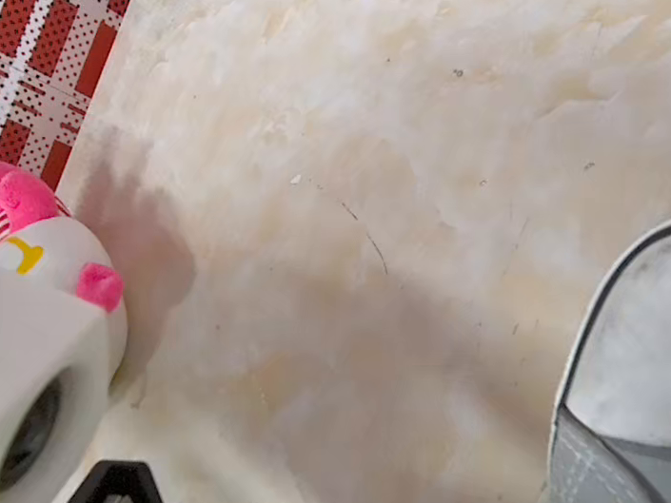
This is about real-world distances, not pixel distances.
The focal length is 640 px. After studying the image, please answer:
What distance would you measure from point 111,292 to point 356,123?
16.4 cm

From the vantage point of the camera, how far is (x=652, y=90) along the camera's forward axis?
0.205m

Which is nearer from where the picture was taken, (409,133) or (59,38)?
(409,133)

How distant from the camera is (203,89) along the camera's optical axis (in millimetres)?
430

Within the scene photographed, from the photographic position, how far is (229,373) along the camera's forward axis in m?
0.320

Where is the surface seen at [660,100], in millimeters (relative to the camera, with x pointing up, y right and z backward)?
(45, 104, -202)

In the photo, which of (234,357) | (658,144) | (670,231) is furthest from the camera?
(234,357)

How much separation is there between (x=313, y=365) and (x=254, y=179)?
0.118 metres

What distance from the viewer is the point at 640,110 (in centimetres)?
20.6

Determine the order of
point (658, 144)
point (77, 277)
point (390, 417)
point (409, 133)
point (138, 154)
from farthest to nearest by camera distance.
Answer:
point (138, 154) → point (77, 277) → point (409, 133) → point (390, 417) → point (658, 144)

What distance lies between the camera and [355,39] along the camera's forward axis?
327 mm

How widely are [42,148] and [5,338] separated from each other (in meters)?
0.594

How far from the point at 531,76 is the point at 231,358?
187 millimetres

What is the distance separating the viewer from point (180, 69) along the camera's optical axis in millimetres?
465

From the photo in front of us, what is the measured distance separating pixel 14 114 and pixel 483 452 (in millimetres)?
559

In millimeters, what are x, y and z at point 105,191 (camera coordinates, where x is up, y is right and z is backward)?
(43, -176, -499)

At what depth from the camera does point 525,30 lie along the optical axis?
0.819 ft

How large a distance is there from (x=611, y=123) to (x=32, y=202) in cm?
35.2

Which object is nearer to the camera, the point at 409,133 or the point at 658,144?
the point at 658,144

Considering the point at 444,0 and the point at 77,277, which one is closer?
the point at 444,0

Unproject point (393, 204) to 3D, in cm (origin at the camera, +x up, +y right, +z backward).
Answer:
(1.8, 2.5, -27.4)

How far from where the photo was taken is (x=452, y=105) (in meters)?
0.266

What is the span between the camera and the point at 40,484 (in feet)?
0.328
